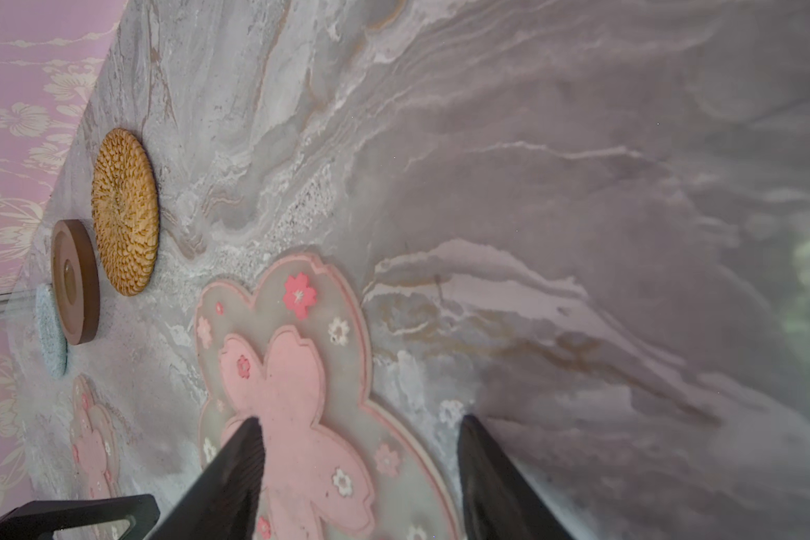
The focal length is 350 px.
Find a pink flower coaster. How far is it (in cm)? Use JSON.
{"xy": [352, 490], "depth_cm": 13.0}
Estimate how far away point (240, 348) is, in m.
0.170
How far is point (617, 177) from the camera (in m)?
0.076
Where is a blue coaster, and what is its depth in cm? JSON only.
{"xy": [47, 318], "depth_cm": 40.9}
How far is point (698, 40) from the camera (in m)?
0.066
